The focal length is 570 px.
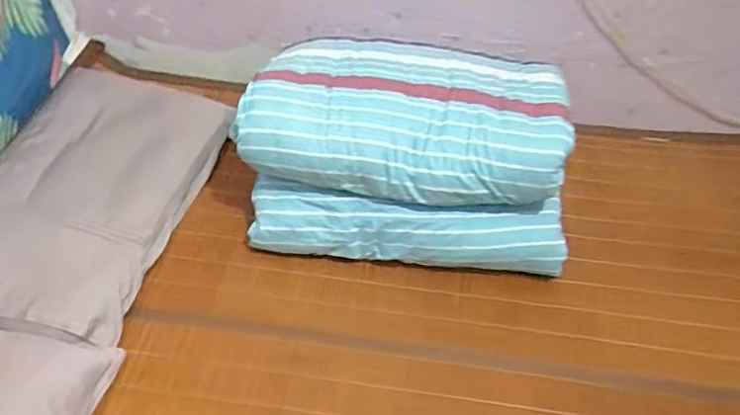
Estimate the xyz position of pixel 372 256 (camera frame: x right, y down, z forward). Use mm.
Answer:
(5, 99, 1160)

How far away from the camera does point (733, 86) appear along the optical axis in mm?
1494

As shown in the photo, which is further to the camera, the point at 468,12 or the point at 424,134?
the point at 468,12

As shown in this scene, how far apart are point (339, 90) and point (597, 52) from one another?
0.739 metres

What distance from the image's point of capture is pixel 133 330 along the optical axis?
1.062 m

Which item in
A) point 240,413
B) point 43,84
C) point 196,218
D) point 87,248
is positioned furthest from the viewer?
point 43,84

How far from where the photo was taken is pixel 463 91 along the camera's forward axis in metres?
1.125

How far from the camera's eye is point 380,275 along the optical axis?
46.70 inches

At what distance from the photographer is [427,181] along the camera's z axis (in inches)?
42.18

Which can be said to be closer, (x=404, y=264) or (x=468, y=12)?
(x=404, y=264)

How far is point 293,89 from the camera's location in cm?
110.4

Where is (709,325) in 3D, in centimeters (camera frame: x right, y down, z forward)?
(66.5, 23.1, 112.2)

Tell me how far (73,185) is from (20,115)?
0.262 meters

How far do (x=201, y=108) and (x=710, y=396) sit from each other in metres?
1.266

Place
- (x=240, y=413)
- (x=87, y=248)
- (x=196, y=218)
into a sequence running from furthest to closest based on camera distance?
(x=196, y=218), (x=87, y=248), (x=240, y=413)

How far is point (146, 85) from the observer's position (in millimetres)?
1392

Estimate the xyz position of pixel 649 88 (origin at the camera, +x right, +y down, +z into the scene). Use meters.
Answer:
(0.715, -0.305, 1.468)

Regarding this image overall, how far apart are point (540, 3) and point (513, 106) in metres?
0.450

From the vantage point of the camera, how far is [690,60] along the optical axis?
1.446 m

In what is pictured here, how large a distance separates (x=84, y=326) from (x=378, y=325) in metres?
0.527

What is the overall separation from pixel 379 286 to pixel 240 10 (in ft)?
2.726

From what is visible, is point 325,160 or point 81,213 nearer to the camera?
point 325,160

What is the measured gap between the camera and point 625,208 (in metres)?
1.338
